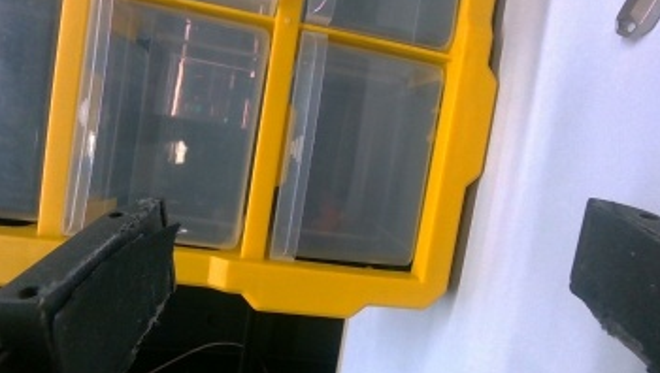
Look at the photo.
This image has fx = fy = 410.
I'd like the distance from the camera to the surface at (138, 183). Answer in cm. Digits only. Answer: 20.1
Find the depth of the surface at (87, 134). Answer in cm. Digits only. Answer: 18.9
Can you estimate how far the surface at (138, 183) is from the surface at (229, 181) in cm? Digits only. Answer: 4.3
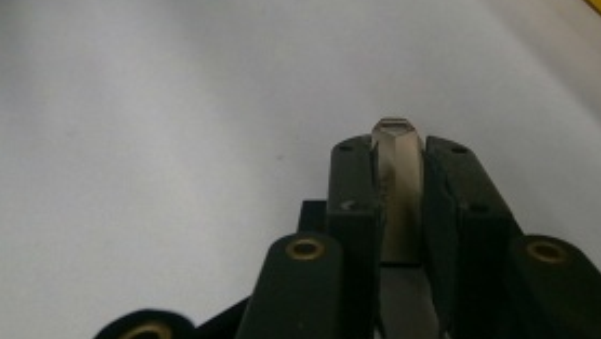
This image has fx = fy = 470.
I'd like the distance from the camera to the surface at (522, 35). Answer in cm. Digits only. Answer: 13.7
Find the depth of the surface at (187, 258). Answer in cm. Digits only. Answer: 11.6
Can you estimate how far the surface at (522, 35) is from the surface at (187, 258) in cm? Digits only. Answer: 11.6
